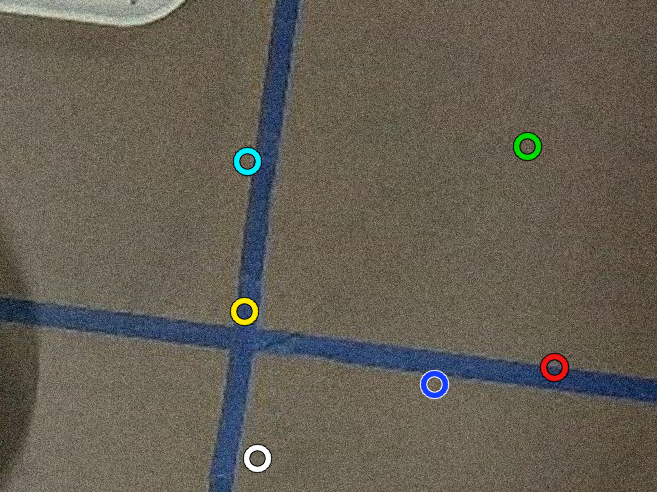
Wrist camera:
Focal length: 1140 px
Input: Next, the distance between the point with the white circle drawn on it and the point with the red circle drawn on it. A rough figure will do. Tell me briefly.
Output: Looks like 0.13 m.
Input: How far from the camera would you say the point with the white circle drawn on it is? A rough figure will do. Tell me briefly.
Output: 0.49 m.
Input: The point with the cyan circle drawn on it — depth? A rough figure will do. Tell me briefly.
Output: Depth: 0.49 m.
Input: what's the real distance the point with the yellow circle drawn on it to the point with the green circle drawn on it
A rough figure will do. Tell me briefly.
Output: It comes to 0.14 m.
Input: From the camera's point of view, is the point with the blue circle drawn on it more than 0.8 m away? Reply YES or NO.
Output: NO
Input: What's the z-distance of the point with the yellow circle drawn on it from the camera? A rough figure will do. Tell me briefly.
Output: About 0.49 m from the camera.
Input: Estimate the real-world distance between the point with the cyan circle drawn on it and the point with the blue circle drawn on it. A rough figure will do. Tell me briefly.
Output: About 0.13 m, straight-line.
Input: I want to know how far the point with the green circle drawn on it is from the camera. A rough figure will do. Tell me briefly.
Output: Close to 0.51 m.
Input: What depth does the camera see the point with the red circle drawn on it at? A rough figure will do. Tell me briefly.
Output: 0.51 m or so.
